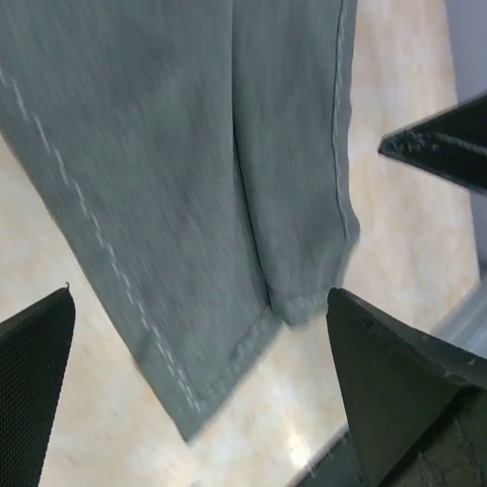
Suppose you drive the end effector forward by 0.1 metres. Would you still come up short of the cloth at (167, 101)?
Yes
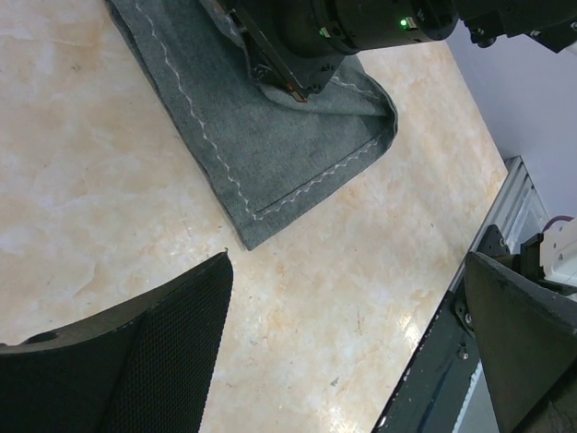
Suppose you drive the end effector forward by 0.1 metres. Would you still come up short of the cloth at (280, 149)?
Yes
